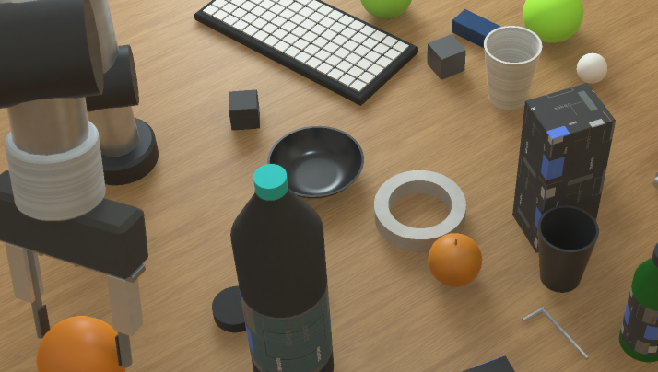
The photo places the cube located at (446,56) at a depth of 1.5 meters.
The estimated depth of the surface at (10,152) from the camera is 0.8 meters.
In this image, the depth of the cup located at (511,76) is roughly 1.5 meters.
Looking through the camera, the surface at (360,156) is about 1.4 meters away.
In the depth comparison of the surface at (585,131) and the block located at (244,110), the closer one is the surface at (585,131).
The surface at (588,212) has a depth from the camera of 1.3 meters.
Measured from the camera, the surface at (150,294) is 1.3 meters away.
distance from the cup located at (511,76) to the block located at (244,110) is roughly 0.3 meters
